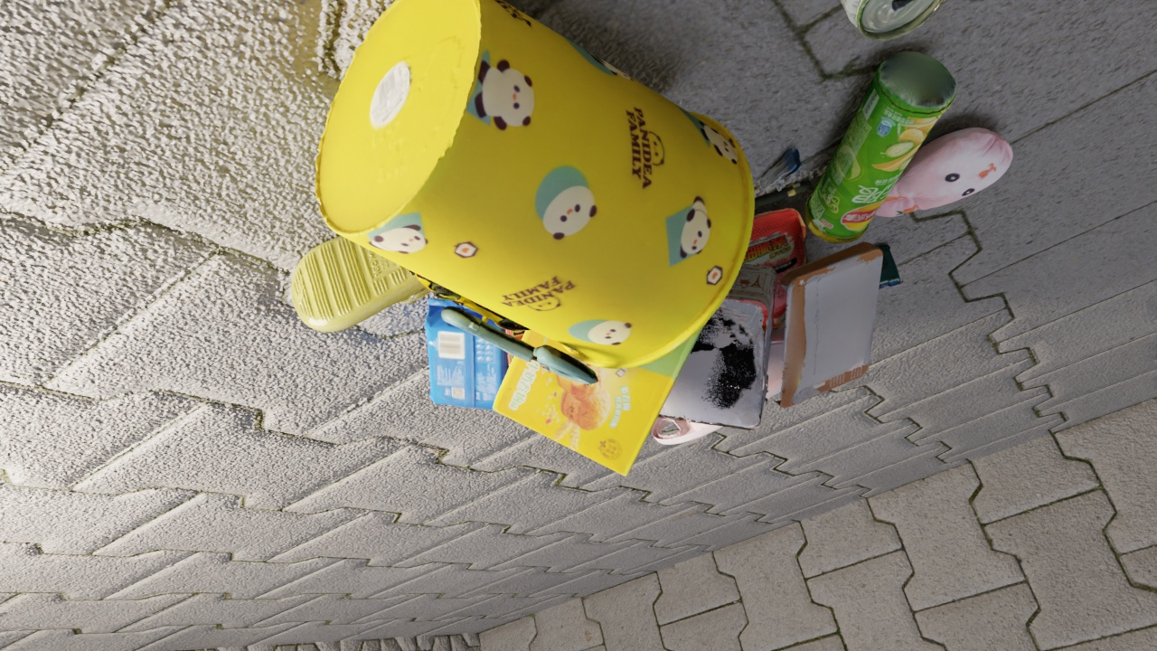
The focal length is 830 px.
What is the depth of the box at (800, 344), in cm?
91.9
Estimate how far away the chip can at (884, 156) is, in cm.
81.6
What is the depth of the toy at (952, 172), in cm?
90.9
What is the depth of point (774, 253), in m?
0.960
